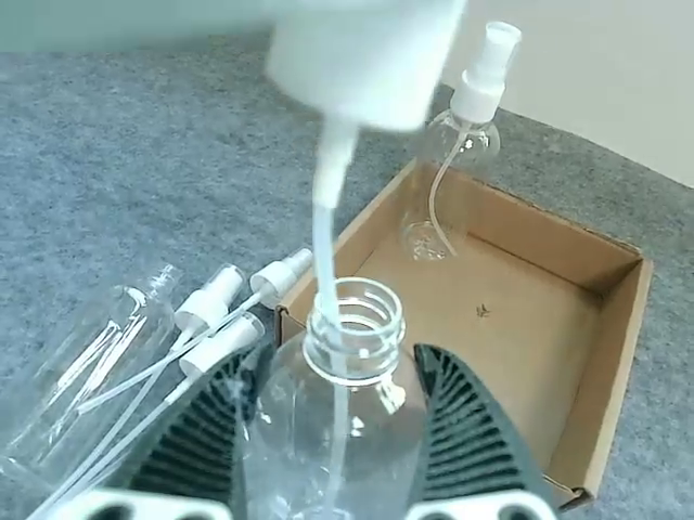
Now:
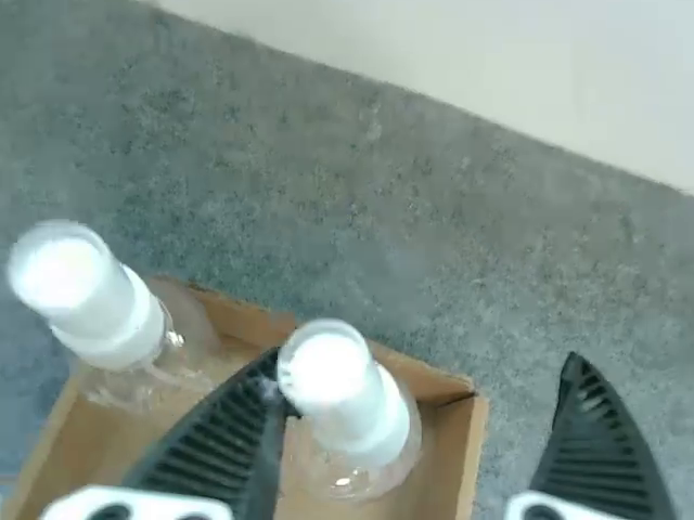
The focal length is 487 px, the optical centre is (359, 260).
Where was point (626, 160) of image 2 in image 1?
out of view
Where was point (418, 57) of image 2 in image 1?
[590, 110]
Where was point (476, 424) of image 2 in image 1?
[642, 275]
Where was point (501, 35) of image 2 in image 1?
[655, 96]
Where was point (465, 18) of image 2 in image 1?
[631, 83]
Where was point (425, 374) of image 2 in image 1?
[605, 244]
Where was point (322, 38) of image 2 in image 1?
[523, 93]
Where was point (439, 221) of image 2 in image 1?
[599, 204]
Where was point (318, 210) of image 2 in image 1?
[512, 180]
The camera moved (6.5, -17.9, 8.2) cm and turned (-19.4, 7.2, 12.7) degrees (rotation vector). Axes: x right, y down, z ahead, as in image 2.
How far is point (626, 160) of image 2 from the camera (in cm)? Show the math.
In image 1: out of view, so can't triangulate
Depth ≈ 29.3 cm
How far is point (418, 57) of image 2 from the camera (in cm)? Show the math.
In image 1: (590, 110)
Lens distortion: small
Without the rotation = (590, 110) rotated by (19.4, -7.2, -12.7) degrees = (494, -137)
Shift in y = -137 − 57 = -194 px
Pixels from centre = -137 − 260 = -397 px
Depth = (focal length × move down − pixels from centre × move ahead) / shift = (487 × (-17.9) − (-397) × 8.2) / (-194) = (-8717.3 − (-3255.4)) / (-194) = -5461.9 / (-194) = 28.2 cm
